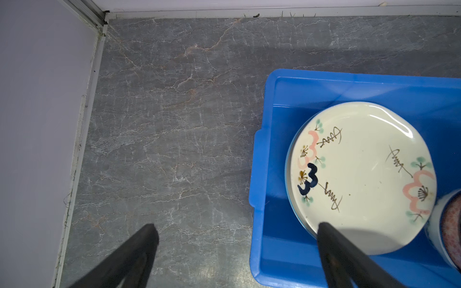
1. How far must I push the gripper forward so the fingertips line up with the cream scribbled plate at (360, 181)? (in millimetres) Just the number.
129
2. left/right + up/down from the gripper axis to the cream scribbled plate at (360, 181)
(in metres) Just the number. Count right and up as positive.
(0.19, -0.07)
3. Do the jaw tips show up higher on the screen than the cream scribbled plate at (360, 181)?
no
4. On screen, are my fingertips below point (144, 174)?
yes
